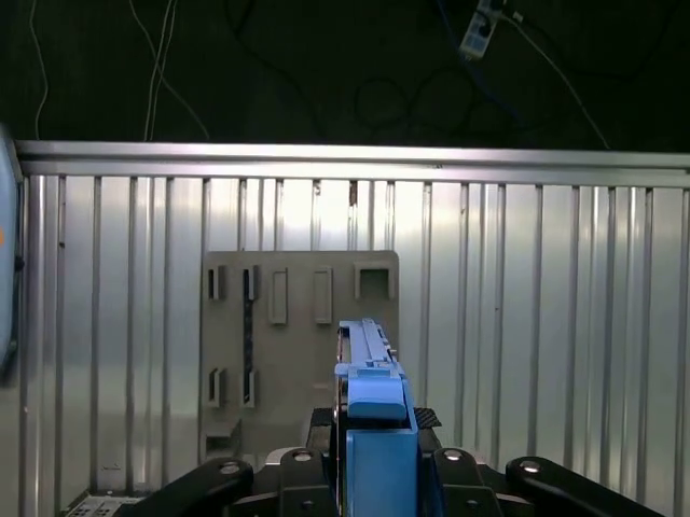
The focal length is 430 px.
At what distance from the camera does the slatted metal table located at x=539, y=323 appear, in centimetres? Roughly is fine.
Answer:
approximately 46 centimetres
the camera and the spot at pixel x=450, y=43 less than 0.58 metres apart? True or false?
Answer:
false
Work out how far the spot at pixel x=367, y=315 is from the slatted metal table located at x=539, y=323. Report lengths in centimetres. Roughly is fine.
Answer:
approximately 19 centimetres
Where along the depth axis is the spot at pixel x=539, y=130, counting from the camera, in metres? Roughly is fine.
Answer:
approximately 1.29 metres
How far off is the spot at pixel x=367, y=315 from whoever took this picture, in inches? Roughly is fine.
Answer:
approximately 18 inches
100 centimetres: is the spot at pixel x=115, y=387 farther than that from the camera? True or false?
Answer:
false
